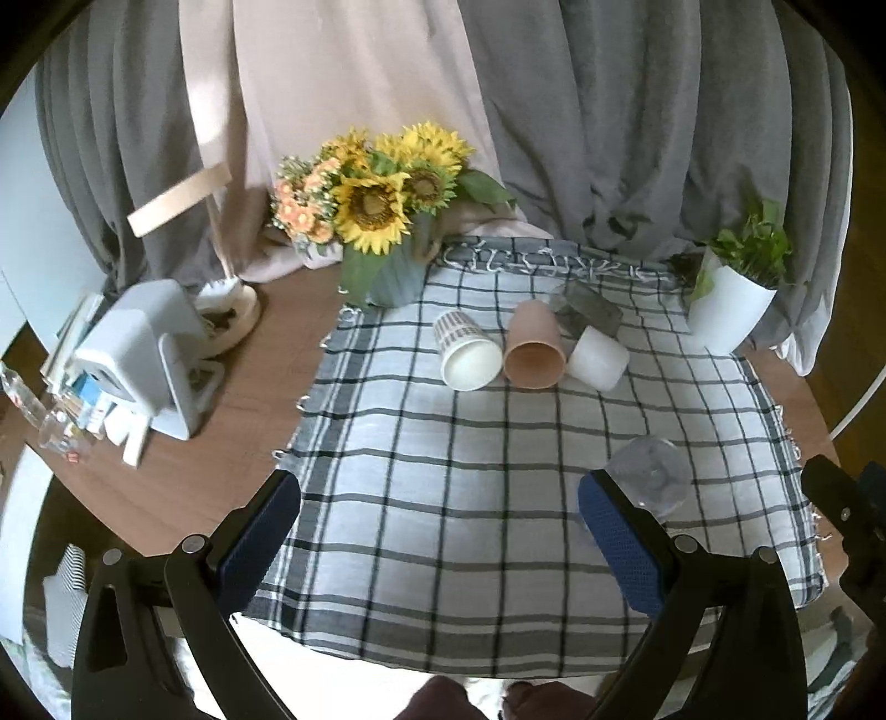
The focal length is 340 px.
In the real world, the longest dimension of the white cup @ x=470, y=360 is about ninety-nine millimetres.
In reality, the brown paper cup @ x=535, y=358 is sixty-two millimetres wide.
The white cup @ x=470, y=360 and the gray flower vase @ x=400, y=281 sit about one hundred eighty-four millimetres from each other.
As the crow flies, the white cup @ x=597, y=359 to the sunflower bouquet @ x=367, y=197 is three hundred twenty millimetres.
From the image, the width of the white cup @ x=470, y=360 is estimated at sixty-six millimetres.
